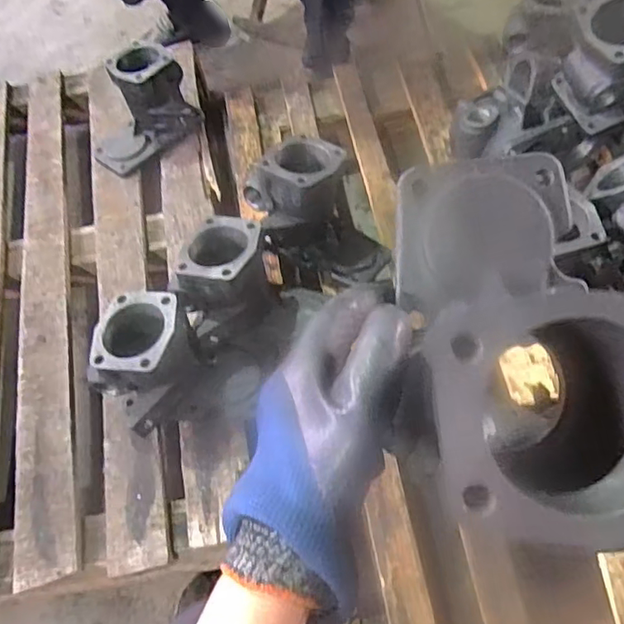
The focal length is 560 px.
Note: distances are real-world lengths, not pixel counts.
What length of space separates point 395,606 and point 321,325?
400 mm

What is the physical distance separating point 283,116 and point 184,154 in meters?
0.189

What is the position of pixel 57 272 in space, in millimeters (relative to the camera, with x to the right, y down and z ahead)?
(-386, -60, 853)

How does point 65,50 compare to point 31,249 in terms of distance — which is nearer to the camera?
point 31,249

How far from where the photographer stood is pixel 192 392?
0.703 m

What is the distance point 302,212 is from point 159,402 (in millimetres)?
297

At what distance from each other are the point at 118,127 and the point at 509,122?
2.143ft

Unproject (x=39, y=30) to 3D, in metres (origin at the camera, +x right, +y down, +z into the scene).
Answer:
(-0.660, -0.680, 1.361)

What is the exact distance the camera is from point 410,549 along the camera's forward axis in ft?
1.926

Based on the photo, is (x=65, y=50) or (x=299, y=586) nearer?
(x=299, y=586)

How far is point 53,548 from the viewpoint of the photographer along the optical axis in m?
0.654

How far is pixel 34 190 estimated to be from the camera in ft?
3.089

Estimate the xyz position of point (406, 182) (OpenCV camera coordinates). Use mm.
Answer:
(56, -77, 332)

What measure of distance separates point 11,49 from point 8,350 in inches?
36.54

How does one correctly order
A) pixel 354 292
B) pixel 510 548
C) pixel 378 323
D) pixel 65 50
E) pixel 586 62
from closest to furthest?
pixel 378 323, pixel 354 292, pixel 510 548, pixel 586 62, pixel 65 50

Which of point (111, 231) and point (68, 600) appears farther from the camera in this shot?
point (111, 231)

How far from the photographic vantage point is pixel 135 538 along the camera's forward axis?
25.38 inches

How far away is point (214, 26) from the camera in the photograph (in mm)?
1277

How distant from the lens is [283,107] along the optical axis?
1005 millimetres

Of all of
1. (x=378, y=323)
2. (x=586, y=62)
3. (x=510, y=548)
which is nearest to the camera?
(x=378, y=323)

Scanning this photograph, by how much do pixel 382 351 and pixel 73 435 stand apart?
0.595m

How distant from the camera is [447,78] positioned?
1028 mm

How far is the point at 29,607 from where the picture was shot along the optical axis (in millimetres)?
729
